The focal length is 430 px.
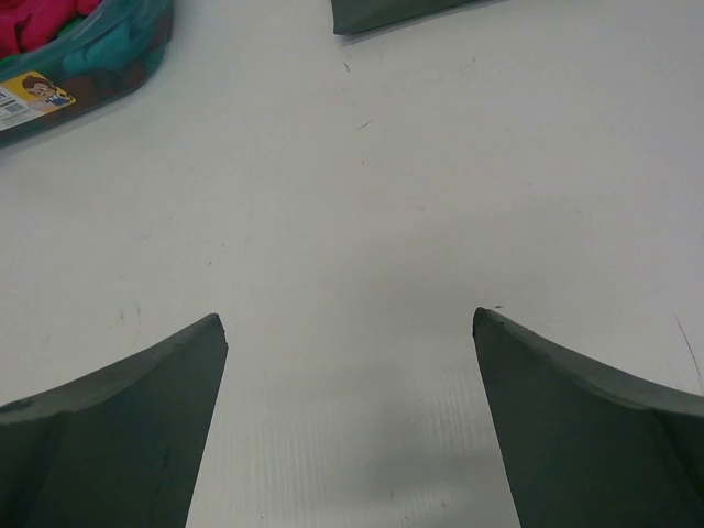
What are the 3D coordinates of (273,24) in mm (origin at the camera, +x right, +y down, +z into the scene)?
(-77, -237, 412)

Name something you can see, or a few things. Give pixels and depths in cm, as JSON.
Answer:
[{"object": "sticker", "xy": [35, 92], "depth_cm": 41.3}]

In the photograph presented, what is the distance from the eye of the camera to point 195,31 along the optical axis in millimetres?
450

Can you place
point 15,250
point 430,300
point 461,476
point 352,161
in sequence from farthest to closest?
point 15,250
point 352,161
point 430,300
point 461,476

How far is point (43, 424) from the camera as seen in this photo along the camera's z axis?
63 millimetres

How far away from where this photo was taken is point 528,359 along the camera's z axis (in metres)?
0.103

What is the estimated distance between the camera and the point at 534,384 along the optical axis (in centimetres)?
10.0

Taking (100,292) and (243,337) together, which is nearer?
(243,337)

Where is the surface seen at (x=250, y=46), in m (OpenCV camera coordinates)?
(-0.099, -0.215, 0.411)

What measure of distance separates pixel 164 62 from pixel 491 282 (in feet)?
1.337

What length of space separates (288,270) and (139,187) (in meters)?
0.187

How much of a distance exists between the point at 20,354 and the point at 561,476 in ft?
1.381

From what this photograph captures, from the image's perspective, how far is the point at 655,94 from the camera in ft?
0.873

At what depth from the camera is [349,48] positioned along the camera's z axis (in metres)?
0.367

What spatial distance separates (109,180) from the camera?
1.325 ft

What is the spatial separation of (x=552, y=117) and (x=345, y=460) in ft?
0.830

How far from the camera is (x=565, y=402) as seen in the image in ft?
0.279

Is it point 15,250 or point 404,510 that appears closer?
point 404,510
